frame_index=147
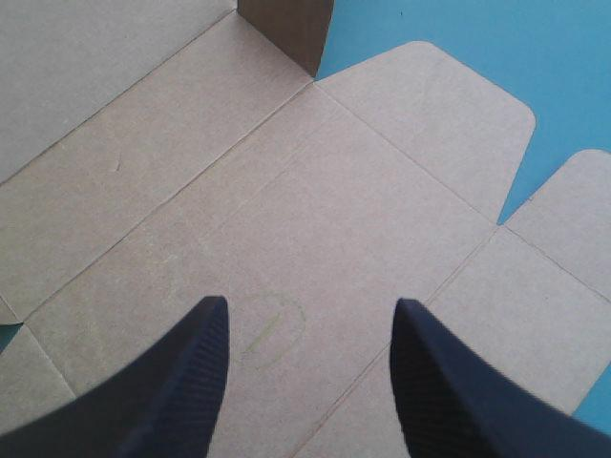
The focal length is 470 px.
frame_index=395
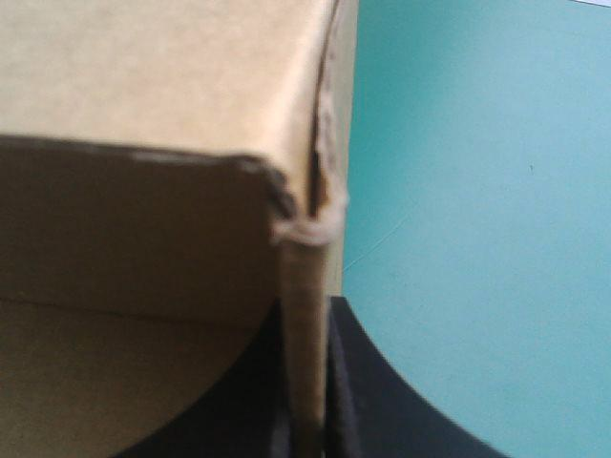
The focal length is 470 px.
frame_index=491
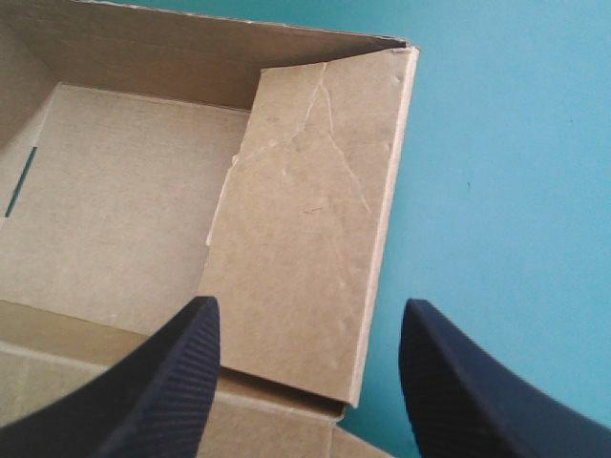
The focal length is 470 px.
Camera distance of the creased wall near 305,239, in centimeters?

about 22.8cm

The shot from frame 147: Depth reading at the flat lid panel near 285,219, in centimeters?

about 33.6cm

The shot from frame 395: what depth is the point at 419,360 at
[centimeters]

about 22.4cm

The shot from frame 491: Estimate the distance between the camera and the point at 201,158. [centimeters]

about 35.2cm

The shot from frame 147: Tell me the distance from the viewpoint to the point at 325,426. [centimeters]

about 27.7cm

